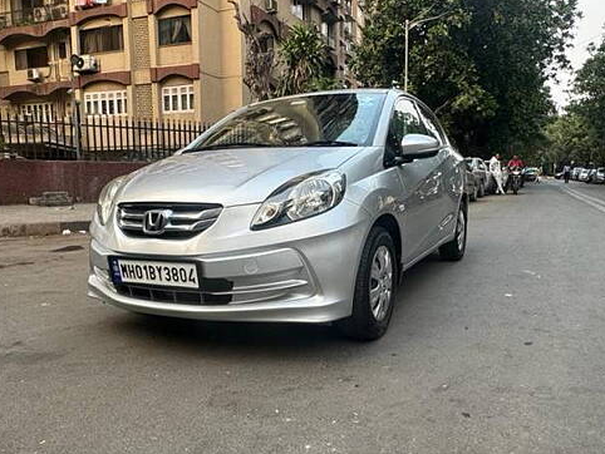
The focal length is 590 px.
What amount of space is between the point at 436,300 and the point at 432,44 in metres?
22.6

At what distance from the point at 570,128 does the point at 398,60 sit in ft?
161

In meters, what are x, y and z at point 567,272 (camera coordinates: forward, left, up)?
(5.74, -2.64, -0.45)

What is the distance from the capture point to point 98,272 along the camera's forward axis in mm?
3718

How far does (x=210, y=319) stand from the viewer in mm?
3213

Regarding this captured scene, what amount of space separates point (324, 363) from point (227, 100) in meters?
24.2

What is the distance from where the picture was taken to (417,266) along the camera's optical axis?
608 centimetres

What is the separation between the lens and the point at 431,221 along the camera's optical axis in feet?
16.1

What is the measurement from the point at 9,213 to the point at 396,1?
2059 cm

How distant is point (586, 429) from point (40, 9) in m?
31.6

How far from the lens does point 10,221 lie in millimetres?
9450

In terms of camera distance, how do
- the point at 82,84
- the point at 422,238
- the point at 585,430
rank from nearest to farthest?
the point at 585,430 → the point at 422,238 → the point at 82,84

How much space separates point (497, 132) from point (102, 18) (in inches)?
832

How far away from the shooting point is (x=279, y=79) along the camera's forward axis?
19.1 metres

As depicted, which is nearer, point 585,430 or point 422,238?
point 585,430

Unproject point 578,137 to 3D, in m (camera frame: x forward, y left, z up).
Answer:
(62.99, -29.95, 9.75)

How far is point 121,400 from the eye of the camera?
286 cm

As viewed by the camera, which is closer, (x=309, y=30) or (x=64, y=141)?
(x=64, y=141)

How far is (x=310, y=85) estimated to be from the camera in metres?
19.1

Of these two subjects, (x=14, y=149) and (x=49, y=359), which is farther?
(x=14, y=149)

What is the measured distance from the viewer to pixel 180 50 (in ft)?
82.6

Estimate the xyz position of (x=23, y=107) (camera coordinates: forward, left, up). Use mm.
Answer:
(30318, 13990, 6008)

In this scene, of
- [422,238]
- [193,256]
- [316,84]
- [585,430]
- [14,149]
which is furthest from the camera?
[316,84]
